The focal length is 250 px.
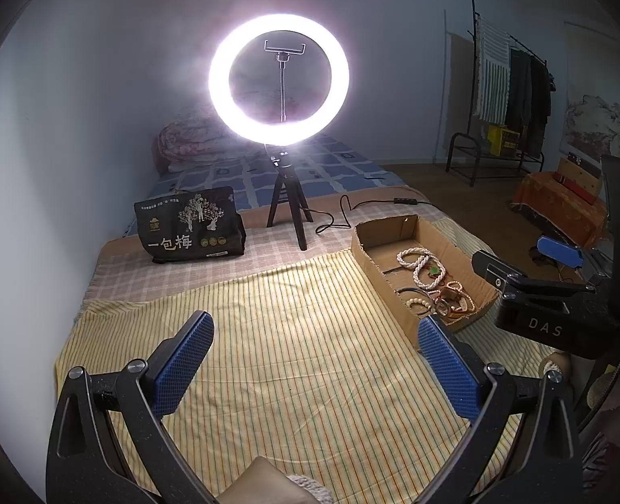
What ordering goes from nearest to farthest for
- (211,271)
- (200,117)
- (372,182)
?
(211,271) < (372,182) < (200,117)

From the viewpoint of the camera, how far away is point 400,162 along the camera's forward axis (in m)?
2.024

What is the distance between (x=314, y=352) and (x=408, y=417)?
0.163 meters

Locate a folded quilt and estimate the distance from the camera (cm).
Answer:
(184,143), 99.7 cm

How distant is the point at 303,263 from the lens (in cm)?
47.8

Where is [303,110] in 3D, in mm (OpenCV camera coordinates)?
(-12, -269, 419)

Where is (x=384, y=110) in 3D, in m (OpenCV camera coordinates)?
(0.591, -1.131, 1.692)

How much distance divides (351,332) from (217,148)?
3.552 ft

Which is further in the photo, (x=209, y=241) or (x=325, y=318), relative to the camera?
(x=209, y=241)

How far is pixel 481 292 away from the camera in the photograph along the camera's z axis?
0.360 meters

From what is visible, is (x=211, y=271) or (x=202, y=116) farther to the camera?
(x=202, y=116)

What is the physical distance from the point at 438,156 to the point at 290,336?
2.370 m

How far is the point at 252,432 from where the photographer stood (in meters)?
0.243

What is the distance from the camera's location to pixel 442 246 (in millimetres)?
452

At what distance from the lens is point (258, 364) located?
323 mm

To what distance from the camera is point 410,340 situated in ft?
1.104

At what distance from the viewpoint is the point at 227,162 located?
3.620 feet

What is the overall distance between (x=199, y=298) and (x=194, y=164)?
916mm
